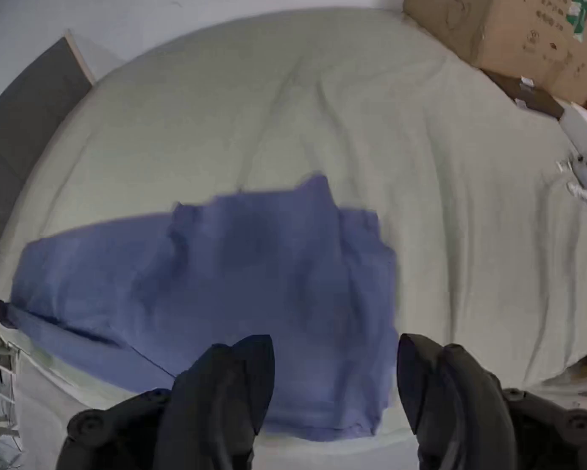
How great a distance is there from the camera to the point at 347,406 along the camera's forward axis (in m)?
0.155

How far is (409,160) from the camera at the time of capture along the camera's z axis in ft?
0.824

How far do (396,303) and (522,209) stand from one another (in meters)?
0.209

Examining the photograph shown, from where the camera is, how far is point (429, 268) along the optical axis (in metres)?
0.194

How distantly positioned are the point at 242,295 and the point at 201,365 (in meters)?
0.129

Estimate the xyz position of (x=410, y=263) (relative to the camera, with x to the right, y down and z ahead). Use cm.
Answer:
(10.5, 2.6, 19.9)

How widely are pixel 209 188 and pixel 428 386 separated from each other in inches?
11.01

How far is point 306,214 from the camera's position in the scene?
8.88 inches

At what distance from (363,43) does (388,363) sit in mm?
616

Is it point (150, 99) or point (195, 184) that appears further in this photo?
point (150, 99)

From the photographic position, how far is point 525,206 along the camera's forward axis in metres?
0.199

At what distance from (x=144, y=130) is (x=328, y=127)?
0.344 metres

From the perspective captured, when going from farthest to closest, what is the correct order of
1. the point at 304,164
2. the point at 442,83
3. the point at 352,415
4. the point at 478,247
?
the point at 442,83 > the point at 304,164 > the point at 478,247 > the point at 352,415

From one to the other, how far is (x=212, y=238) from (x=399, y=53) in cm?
52.7

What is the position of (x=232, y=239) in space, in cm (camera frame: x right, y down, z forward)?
(-5.7, 0.4, 22.5)

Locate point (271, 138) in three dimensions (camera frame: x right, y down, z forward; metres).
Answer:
(-0.031, -0.125, 0.297)

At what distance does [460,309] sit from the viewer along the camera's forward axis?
0.171m

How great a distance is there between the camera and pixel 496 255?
0.603 feet

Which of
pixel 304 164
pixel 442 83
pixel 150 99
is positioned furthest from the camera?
pixel 150 99

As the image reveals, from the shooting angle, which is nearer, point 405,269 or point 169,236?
point 405,269

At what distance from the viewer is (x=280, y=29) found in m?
0.535

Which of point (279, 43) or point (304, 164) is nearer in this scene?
point (304, 164)

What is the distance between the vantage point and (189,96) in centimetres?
40.0
